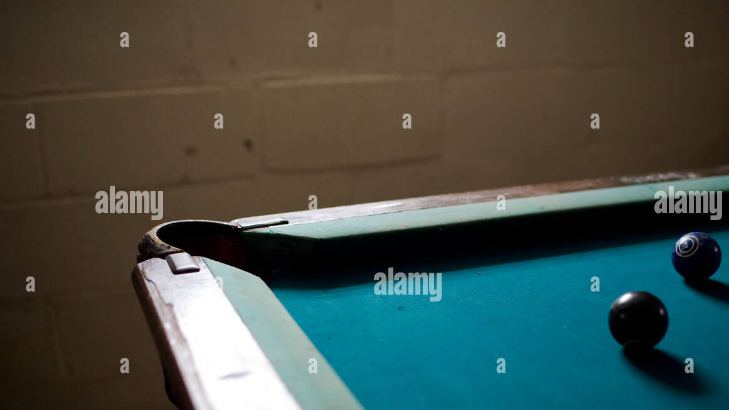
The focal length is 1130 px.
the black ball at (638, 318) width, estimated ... 0.2ft
